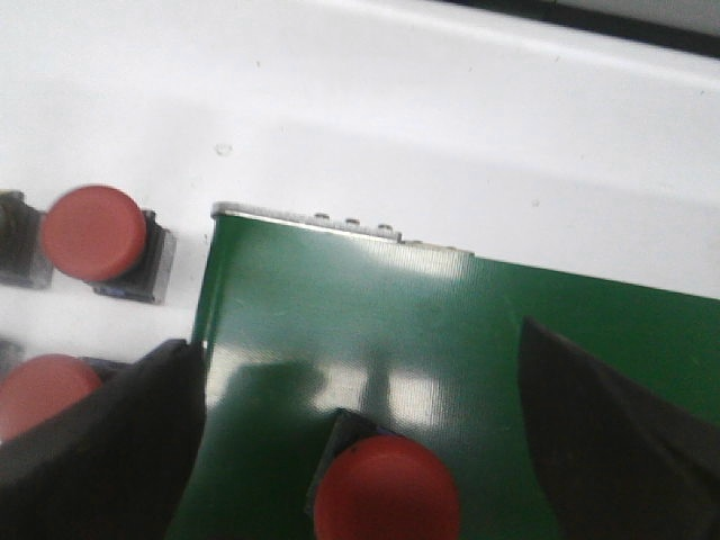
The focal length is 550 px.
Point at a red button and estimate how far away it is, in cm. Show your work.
Pixel: (93, 227)
Edges: (42, 233), (145, 233)
Apparent span = 145 − 42 = 103 px
Real span ≈ 3.9 cm
Distance from the camera = focal length × real span / apparent span = 550 × 3.9 / 103 = 20.8 cm
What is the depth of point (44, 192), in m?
0.292
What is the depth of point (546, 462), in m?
0.106
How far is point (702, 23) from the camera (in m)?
0.346
